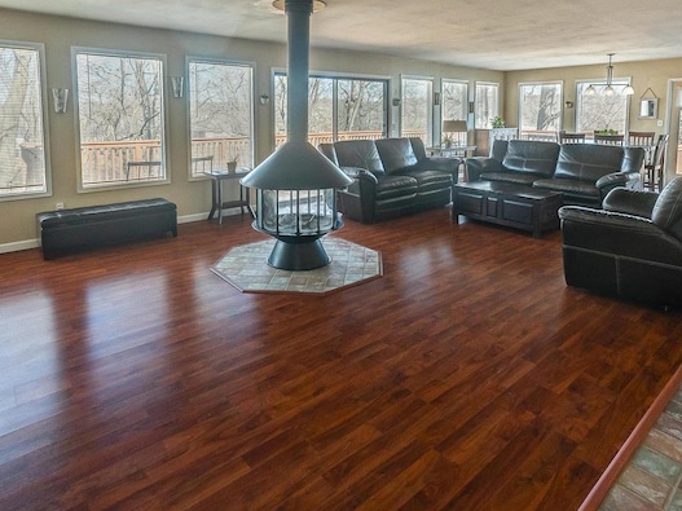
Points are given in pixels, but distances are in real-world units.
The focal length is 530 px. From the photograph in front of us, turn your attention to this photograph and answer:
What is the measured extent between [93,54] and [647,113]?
9842 millimetres

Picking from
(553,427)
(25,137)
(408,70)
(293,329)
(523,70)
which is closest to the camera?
(553,427)

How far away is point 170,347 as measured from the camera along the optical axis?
3405mm

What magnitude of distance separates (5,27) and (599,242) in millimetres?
5959

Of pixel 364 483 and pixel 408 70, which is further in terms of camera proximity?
pixel 408 70

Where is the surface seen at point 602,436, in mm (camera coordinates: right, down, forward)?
(1204, 835, 2483)

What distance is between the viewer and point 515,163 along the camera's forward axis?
811 centimetres

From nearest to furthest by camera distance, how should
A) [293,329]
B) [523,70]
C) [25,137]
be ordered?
[293,329] < [25,137] < [523,70]

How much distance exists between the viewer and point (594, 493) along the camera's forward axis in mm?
2109

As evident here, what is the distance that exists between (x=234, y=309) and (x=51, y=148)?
11.1 ft

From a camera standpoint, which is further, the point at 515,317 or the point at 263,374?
the point at 515,317

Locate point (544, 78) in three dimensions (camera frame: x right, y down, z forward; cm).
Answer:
(449, -393, 1182)

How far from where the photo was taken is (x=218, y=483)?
7.10ft

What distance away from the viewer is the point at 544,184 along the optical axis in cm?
721

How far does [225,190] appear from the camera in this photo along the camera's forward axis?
24.9 ft

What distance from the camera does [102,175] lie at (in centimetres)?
636

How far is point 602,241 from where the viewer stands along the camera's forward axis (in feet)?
13.7

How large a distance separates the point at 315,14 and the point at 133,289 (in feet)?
11.2

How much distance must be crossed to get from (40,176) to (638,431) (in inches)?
237

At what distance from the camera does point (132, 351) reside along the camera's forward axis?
11.0 ft

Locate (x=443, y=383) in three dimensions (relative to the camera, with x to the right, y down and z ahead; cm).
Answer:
(57, 71, 297)

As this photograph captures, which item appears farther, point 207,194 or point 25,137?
point 207,194

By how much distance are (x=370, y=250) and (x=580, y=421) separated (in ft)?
11.1
